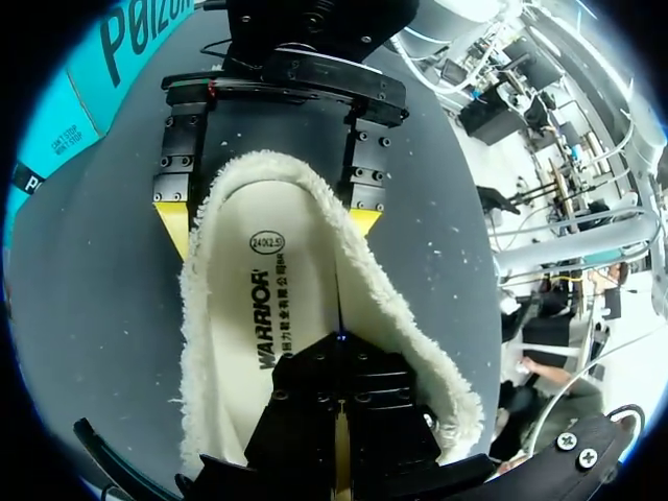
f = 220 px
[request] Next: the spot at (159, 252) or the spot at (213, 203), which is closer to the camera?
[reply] The spot at (213, 203)
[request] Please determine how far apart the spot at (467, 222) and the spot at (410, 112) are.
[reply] 14.6 cm
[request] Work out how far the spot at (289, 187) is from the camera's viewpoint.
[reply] 10.5 cm
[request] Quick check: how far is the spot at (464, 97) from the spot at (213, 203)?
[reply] 214.5 cm
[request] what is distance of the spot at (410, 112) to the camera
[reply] 21.3 cm
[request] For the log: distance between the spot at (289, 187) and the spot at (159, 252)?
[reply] 9.4 cm
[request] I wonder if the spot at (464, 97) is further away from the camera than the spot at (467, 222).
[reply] Yep
